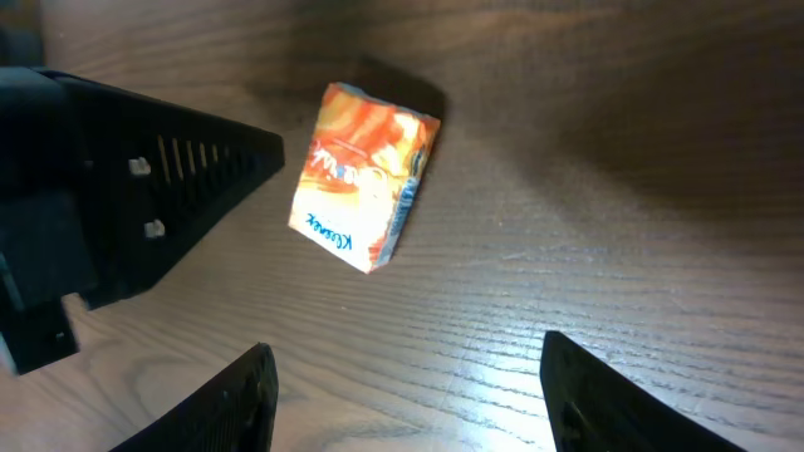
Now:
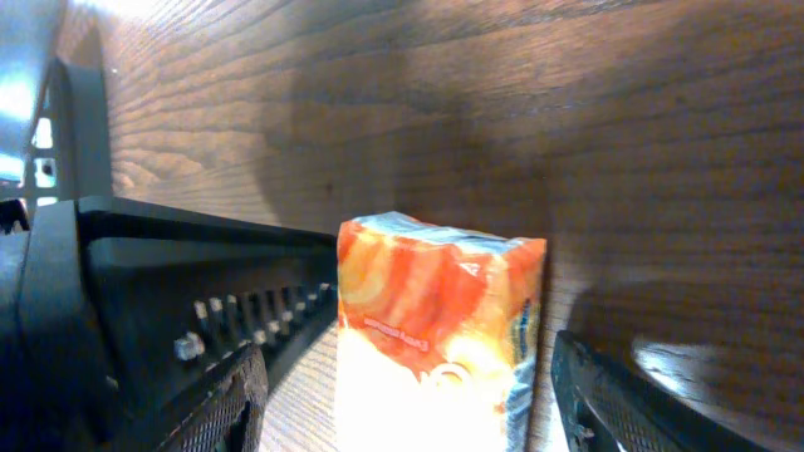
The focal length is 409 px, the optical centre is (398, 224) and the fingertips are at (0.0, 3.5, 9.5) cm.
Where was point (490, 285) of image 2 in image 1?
[409, 129]
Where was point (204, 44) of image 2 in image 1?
[185, 17]
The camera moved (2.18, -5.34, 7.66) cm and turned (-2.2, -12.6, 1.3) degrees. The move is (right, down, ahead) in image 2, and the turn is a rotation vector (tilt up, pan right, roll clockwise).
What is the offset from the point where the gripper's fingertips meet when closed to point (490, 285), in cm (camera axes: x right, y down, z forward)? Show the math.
In image 1: (409, 129)
Lens distortion: small
Without the rotation = (409, 129) rotated by (2.2, 12.6, -1.3) degrees = (499, 108)
Disparity in y = 108 - 285 = -177 px
Pixels from centre = 108 - 224 = -116 px
Depth = (focal length * move down - pixels from centre * move ahead) / disparity = (409 * (-5.34) - (-116) * 7.66) / (-177) = (-2184.06 - (-888.56)) / (-177) = -1295.5 / (-177) = 7.3 cm
Right of the camera = (x - centre x) * depth / focal length = (490 - 398) * 7.3 / 409 = 1.6 cm
Down from the camera = (y - centre y) * depth / focal length = (285 - 224) * 7.3 / 409 = 1.1 cm
From the fingertips = (right, down, depth) - fingertips = (1.6, 1.1, 7.3) - (0.0, 3.5, 9.5) = (1.6, -2.4, -2.2) cm
Would the fingertips close on that exact spot? no
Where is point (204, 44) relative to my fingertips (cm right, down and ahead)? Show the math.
In image 1: (185, 17)
Lens distortion: small
Without the rotation = (185, 17) rotated by (2.2, 12.6, -1.3) degrees = (282, 19)
Disparity in x = 282 - 204 = 78 px
Pixels from centre = 282 - 398 = -116 px
Depth = (focal length * move right - pixels from centre * move ahead) / disparity = (409 * 2.18 - (-116) * 7.66) / 78 = (891.62 - (-888.56)) / 78 = 1780.18 / 78 = 22.8 cm
Right of the camera = (x - centre x) * depth / focal length = (204 - 398) * 22.8 / 409 = -10.8 cm
Down from the camera = (y - centre y) * depth / focal length = (44 - 224) * 22.8 / 409 = -10.0 cm
From the fingertips = (right, down, depth) - fingertips = (-10.8, -10.0, 22.8) - (0.0, 3.5, 9.5) = (-10.8, -13.5, 13.3) cm
Would the fingertips close on that exact spot? no
